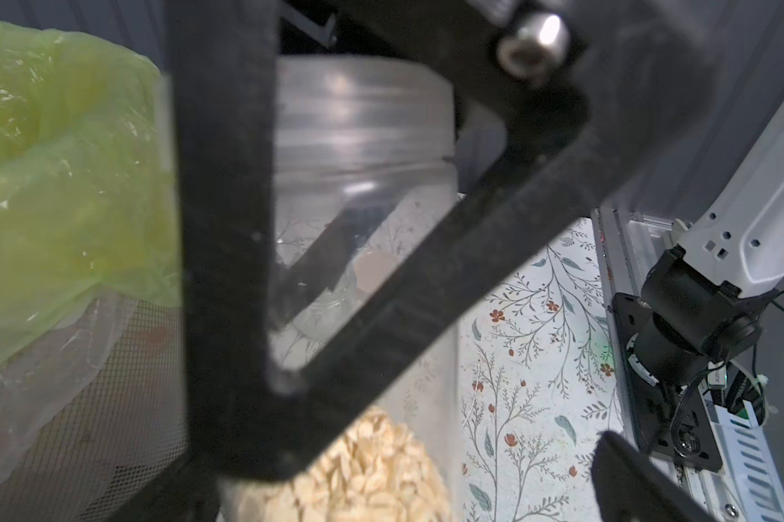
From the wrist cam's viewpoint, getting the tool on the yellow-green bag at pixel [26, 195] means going up.
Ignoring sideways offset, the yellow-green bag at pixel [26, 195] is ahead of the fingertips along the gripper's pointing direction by 2.5 inches.
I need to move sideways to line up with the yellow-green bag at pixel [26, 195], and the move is 5.4 inches to the left.
